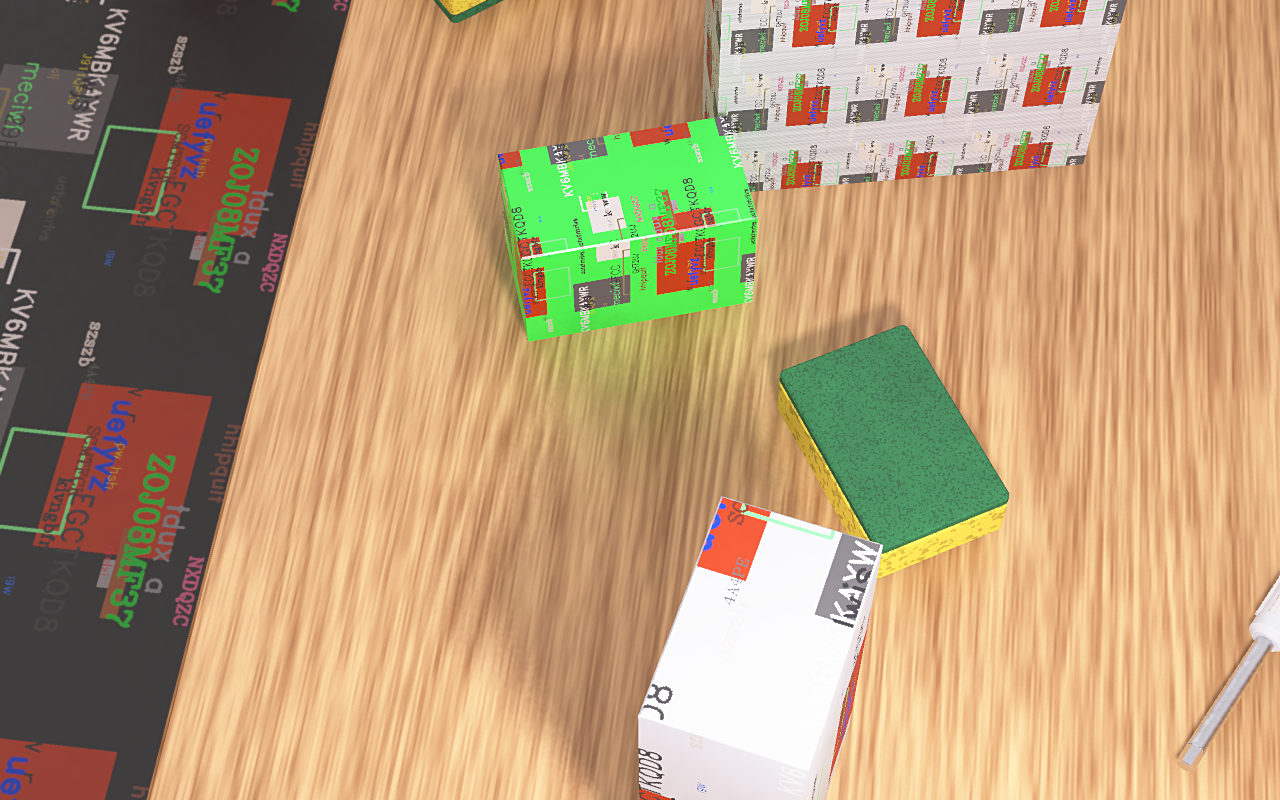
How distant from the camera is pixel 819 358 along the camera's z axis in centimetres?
107.9

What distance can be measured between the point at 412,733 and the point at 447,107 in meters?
0.362

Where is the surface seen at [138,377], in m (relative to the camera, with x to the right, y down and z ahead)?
(-0.467, -0.021, 2.083)

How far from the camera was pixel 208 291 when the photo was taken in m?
2.133

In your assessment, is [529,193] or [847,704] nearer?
[847,704]

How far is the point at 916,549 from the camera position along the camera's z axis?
1041 millimetres

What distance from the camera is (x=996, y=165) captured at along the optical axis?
1.172 m

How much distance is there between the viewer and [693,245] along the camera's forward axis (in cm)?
108.1

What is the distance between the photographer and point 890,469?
1.047 m

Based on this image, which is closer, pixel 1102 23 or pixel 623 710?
pixel 623 710

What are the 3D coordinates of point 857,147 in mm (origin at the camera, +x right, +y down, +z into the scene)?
(112, -130, 1147)

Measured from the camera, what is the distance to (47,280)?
7.024ft

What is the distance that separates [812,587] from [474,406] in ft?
0.975

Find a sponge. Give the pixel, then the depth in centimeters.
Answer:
(892, 449), 105.2 centimeters

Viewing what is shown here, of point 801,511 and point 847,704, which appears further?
point 801,511

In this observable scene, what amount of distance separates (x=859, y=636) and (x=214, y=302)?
52.99 inches

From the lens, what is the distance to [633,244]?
107.0cm

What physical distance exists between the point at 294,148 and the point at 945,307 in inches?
47.89
